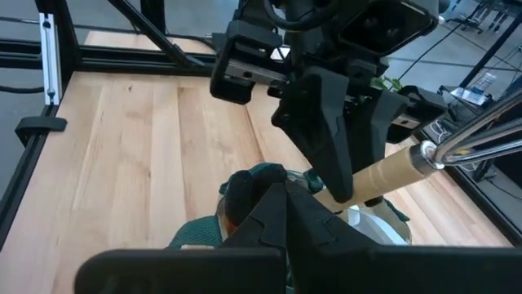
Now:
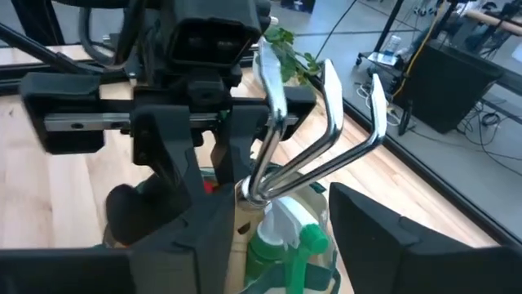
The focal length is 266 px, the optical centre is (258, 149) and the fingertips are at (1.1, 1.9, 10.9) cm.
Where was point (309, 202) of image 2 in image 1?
[391, 226]
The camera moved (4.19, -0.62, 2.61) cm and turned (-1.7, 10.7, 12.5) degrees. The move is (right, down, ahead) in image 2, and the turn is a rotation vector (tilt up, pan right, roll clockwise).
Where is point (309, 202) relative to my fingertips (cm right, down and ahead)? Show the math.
Same point in image 1: (391, 226)
Lens distortion: small
With the camera's turn undone = (391, 226) rotated by (1.7, -10.7, -12.5) degrees = (345, 189)
Parallax in x = 345 − 309 = 36 px
Pixels from centre = 345 − 258 = 87 px
Depth = (focal length × move right − pixels from centre × move ahead) / parallax = (266 × 4.19 − 87 × 2.61) / 36 = (1114.54 − 227.07) / 36 = 887.47 / 36 = 24.7 cm
Right of the camera = (x − centre x) × depth / focal length = (309 − 258) × 24.7 / 266 = 4.7 cm
Down from the camera = (y − centre y) × depth / focal length = (202 − 149) × 24.7 / 266 = 4.9 cm
From the fingertips = (right, down, depth) − fingertips = (4.7, 4.9, 24.7) − (1.1, 1.9, 10.9) = (3.6, 3.0, 13.8) cm
If I closed now, would that point be between the fingertips? no
